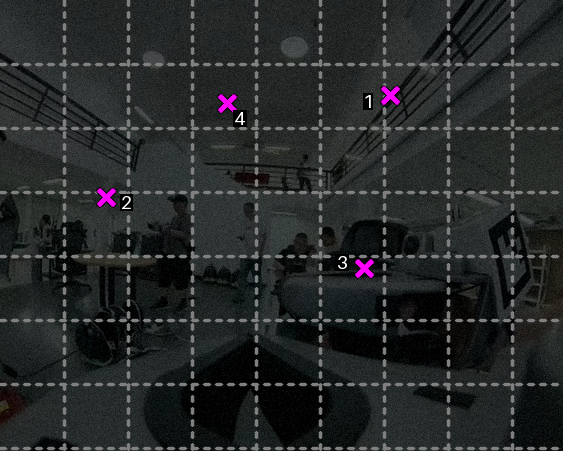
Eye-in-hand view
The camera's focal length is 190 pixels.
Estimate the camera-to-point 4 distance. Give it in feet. Approx. 18 ft
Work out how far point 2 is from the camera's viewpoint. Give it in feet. Approx. 11 ft
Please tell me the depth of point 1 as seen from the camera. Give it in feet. Approx. 11 ft
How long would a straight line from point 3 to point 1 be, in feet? Approx. 14 ft
